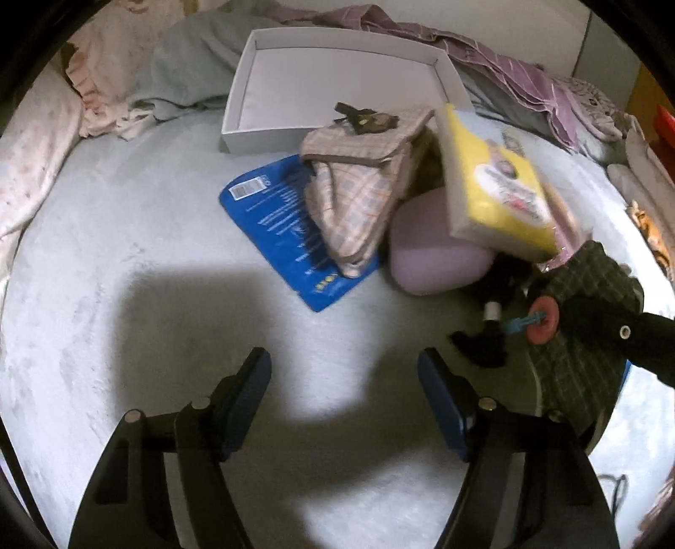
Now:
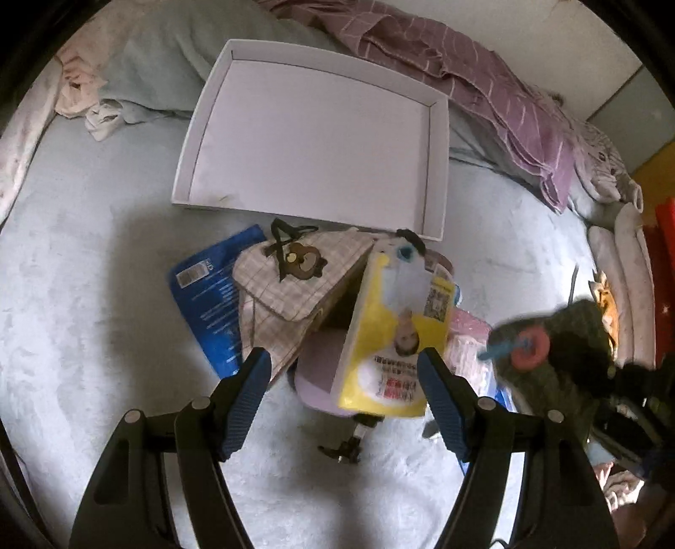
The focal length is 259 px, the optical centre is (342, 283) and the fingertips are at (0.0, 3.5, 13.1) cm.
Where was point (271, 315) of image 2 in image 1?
[352, 165]
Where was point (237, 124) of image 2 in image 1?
[274, 88]
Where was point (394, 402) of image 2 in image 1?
[525, 216]
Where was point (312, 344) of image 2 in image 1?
[404, 215]
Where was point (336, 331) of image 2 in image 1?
[426, 193]
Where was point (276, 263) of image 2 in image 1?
[349, 128]
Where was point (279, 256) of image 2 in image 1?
[350, 123]
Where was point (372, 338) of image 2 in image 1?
[472, 152]
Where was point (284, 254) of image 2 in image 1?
[356, 119]
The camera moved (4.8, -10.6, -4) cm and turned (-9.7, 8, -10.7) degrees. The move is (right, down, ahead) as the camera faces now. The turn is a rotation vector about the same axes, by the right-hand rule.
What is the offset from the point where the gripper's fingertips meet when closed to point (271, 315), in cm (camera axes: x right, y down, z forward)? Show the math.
Same point in image 1: (352, 165)
Lens distortion: small
With the camera's turn undone = (352, 165) rotated by (9.7, -8, 10.7) degrees = (343, 108)
Parallax in y = 108 - 315 = -207 px
Pixels from centre = 108 - 283 = -175 px
Depth = (focal length * move down - pixels from centre * move ahead) / parallax = (259 * (-10.6) - (-175) * (-4)) / (-207) = (-2745.4 - 700) / (-207) = -3445.4 / (-207) = 16.6 cm
Right of the camera ~ -4.8 cm
Down from the camera ~ 2.1 cm
From the fingertips = (right, down, depth) - fingertips = (-4.8, 2.1, 16.6) - (0.0, 3.5, 13.1) = (-4.8, -1.4, 3.5) cm
Would the fingertips close on that exact spot? no
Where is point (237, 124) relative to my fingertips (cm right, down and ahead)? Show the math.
Same point in image 1: (274, 88)
Lens distortion: too large to triangulate
Depth ~ 21.4 cm
Right of the camera ~ -10.8 cm
Down from the camera ~ -16.4 cm
From the fingertips = (right, down, depth) - fingertips = (-10.8, -16.4, 21.4) - (0.0, 3.5, 13.1) = (-10.8, -19.9, 8.3) cm
Would the fingertips close on that exact spot? no
